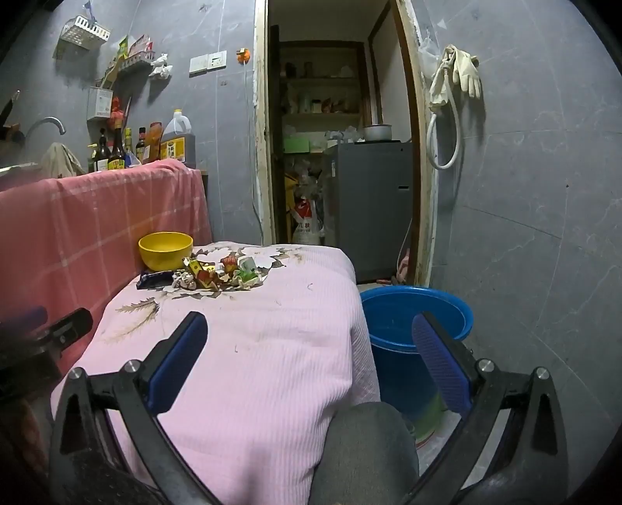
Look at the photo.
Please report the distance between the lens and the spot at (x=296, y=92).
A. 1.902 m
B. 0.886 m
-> A
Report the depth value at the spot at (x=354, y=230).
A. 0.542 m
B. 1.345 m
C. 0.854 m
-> B
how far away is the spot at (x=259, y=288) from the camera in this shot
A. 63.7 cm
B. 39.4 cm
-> B
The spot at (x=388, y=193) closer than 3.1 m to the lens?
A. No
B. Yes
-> B
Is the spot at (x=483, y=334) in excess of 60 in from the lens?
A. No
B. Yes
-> A
